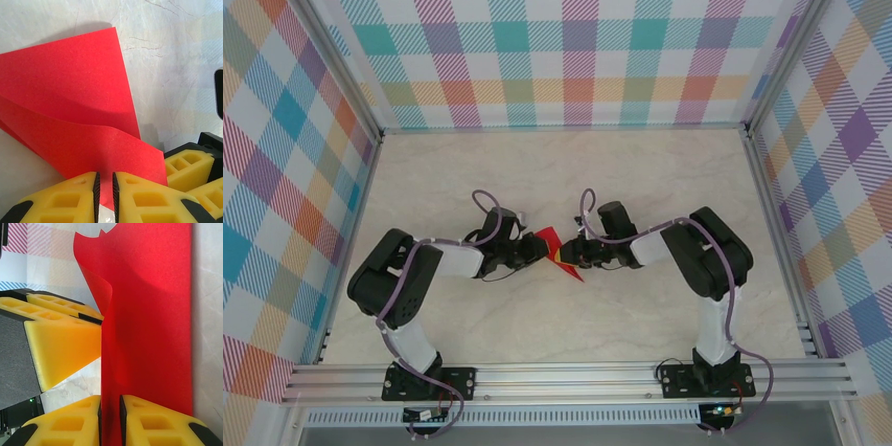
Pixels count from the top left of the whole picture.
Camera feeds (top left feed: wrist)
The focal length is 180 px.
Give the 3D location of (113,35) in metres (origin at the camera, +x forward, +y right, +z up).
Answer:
(0.100, 0.001, 0.042)

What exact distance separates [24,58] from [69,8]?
1.28 inches

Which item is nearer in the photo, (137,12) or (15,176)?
(15,176)

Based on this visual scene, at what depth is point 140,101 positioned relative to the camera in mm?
131

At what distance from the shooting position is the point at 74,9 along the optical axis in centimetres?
8.3

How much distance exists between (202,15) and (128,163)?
192 millimetres

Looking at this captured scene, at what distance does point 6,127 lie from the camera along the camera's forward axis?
0.066 metres

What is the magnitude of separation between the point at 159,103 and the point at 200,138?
5.2 cm

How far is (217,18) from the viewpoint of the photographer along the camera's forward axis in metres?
0.249

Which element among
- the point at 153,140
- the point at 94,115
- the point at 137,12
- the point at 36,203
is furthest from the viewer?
the point at 153,140

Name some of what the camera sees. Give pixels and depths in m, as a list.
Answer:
- paper [65, 101]: 0.082 m

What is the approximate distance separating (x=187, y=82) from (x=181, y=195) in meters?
0.151

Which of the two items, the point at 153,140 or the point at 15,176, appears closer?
the point at 15,176

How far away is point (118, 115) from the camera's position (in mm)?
110

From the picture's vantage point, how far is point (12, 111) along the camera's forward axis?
2.54 inches

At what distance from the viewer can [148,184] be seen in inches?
2.93

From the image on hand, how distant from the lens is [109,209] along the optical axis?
0.116 meters

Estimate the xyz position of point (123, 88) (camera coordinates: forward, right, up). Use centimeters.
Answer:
(11.0, 0.7, 1.4)
